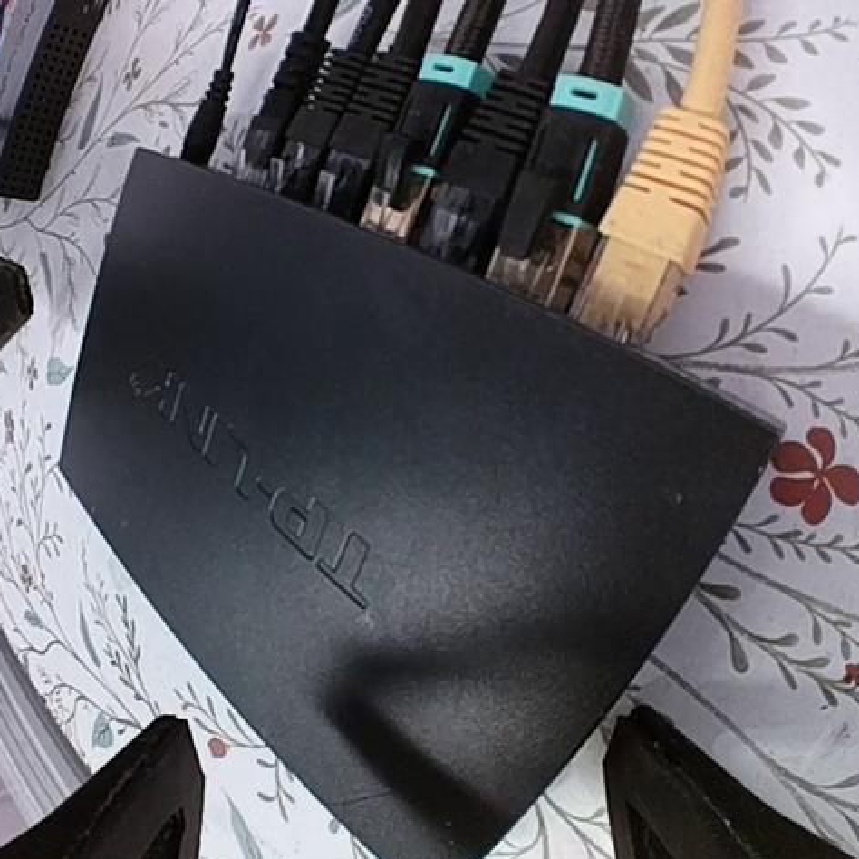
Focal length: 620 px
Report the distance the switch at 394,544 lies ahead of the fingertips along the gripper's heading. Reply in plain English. The forward distance from the fingertips along the approach axis to the switch at 394,544 is 1.4 centimeters.
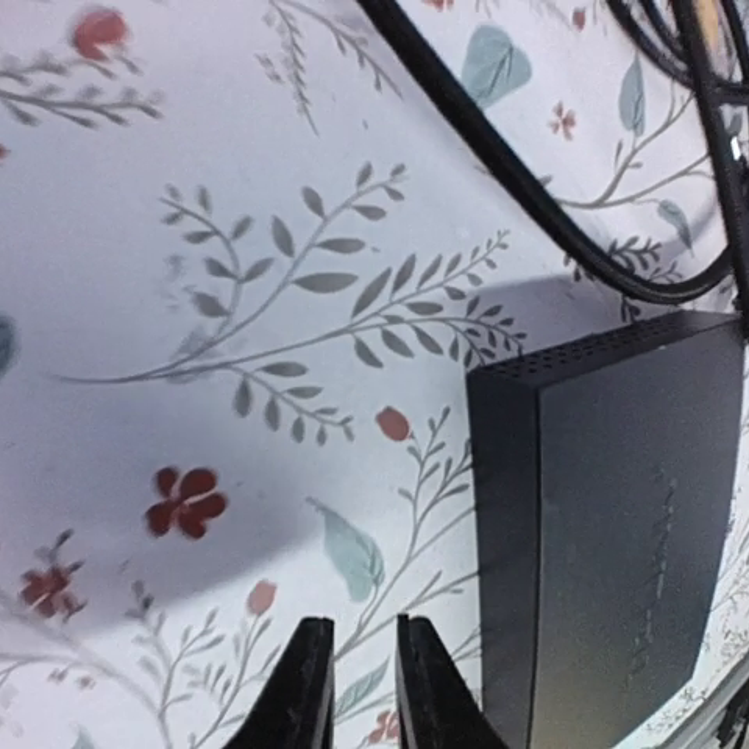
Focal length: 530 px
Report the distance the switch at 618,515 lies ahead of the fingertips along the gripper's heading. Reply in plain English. The forward distance from the fingertips along the approach axis to the switch at 618,515 is 3.1 centimeters.
